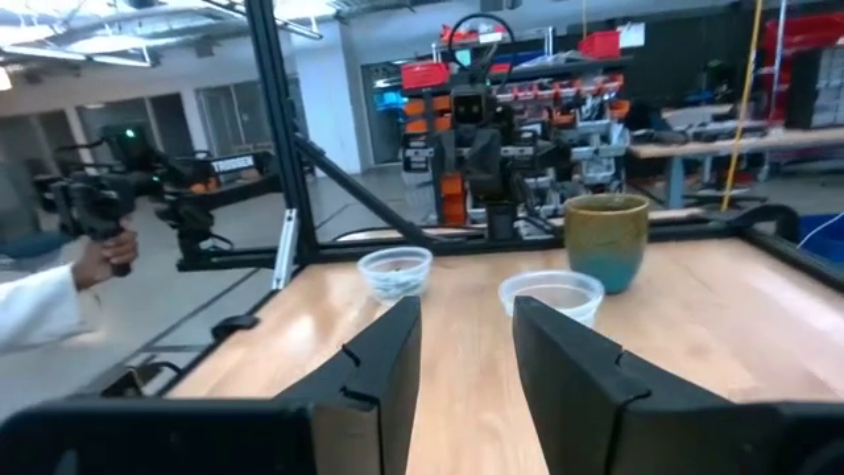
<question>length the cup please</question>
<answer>approximately 129 millimeters</answer>
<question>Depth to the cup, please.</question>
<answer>approximately 487 millimeters</answer>
